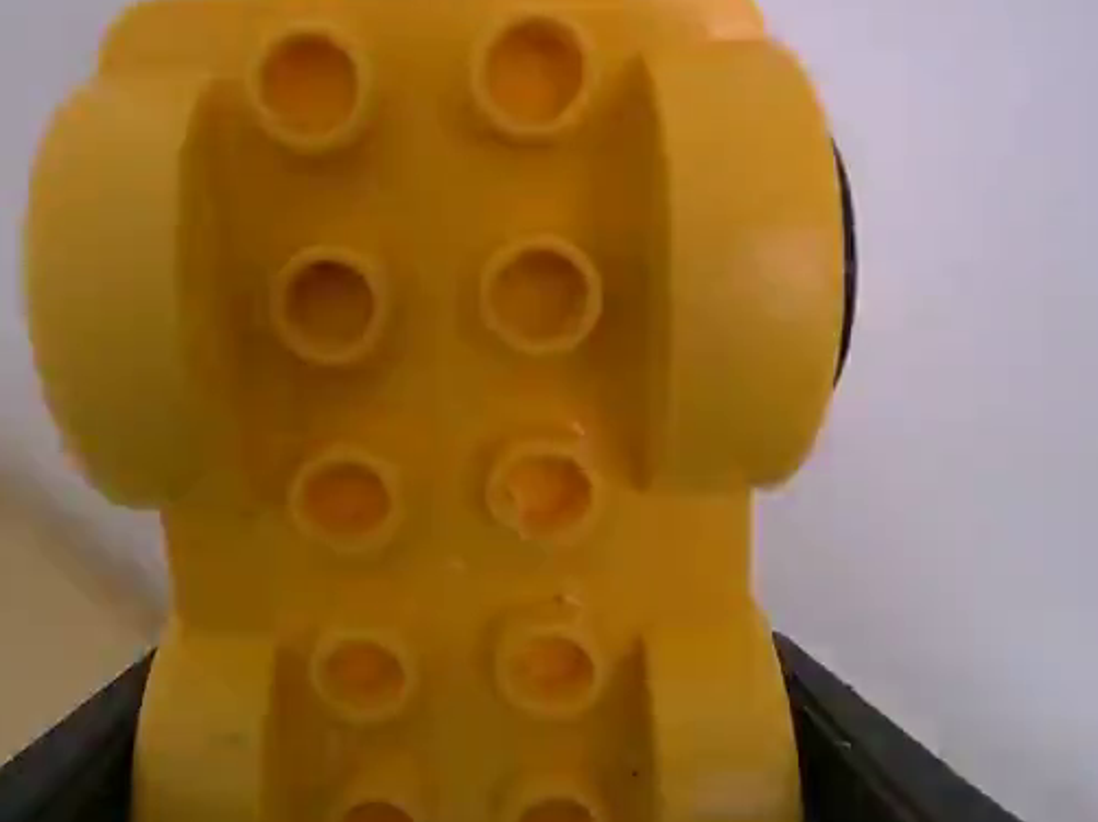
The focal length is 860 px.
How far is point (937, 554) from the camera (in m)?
0.198
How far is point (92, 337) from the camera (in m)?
0.061
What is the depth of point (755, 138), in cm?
6.0
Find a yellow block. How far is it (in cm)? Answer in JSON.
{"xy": [442, 342], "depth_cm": 7.0}
